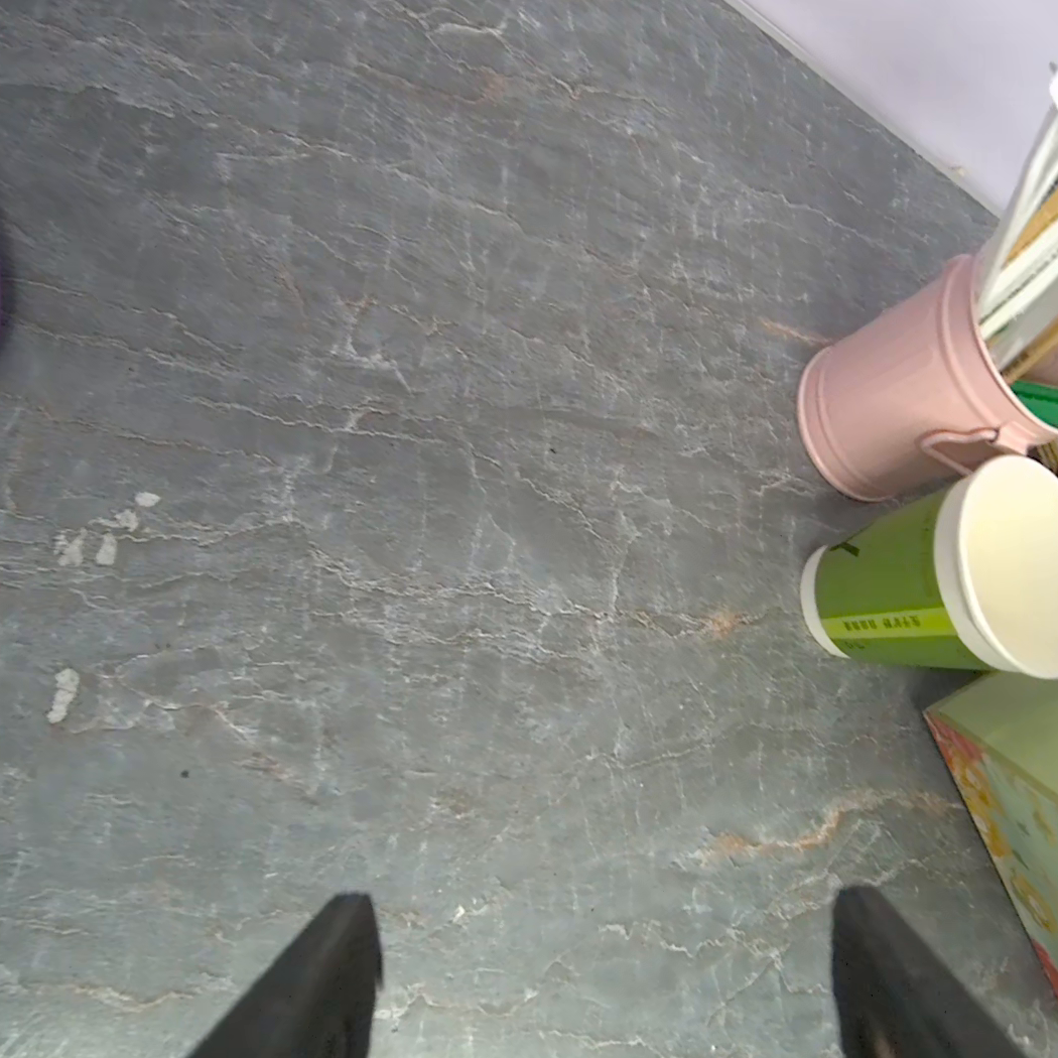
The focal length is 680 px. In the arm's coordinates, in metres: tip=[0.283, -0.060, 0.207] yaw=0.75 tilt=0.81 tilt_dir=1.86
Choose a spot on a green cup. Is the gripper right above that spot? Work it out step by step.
Green cup: at (967, 583)
Going straight down, the gripper lands at: (372, 805)
Error right in the picture ≈ 0.202 m
Error up in the picture ≈ 0.077 m
Picture right, in the arm's axes = (cos(yaw), sin(yaw)) = (cos(0.75), sin(0.75)) = (0.732, 0.682)
Picture up, in the arm's axes = (-sin(yaw), cos(yaw)) = (-0.682, 0.732)
Move = error right × picture right + error up × picture up = 0.202 × (0.732, 0.682) + 0.077 × (-0.682, 0.732) = (0.095, 0.194) m
Target = tip + move = (0.283, -0.060) + (0.095, 0.194) = (0.378, 0.134) m
Length of the move = √(0.095² + 0.194²) = 0.216 m
Lined up (within 0.02 m)? 0.216 ≥ 0.02, so no
